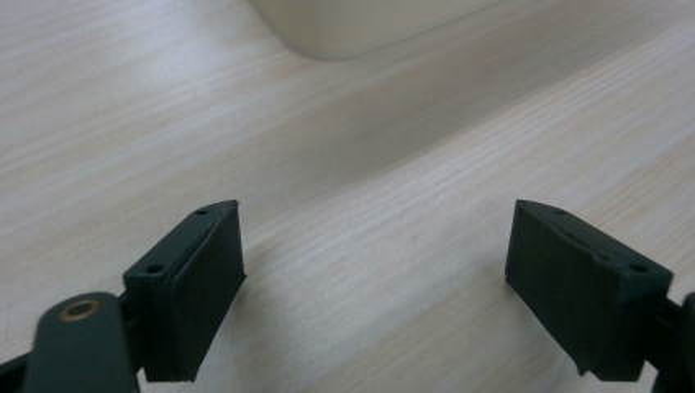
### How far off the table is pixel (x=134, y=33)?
Its height is 0.0 cm.

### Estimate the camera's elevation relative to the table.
It's 10.7 cm up.

